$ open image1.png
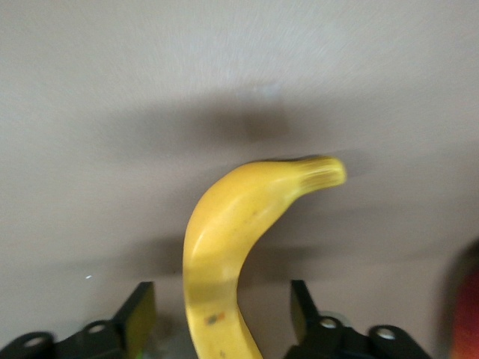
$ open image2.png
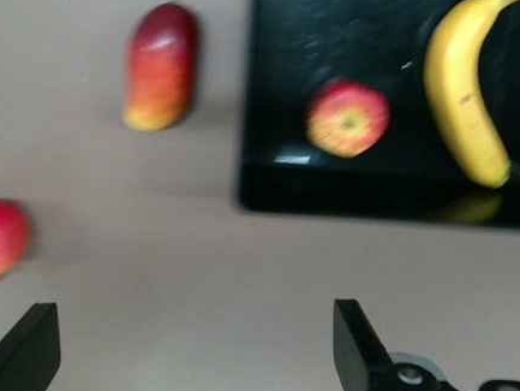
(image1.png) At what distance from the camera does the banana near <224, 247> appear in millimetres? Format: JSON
{"value_mm": 150}

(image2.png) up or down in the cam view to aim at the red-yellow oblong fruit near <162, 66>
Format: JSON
{"value": "up"}

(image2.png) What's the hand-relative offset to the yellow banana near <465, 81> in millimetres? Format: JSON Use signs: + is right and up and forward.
{"right_mm": 223, "up_mm": 88, "forward_mm": 262}

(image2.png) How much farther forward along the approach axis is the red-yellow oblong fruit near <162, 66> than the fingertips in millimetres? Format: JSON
{"value_mm": 254}

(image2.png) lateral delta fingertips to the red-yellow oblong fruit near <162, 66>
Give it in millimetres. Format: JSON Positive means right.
{"right_mm": -48}

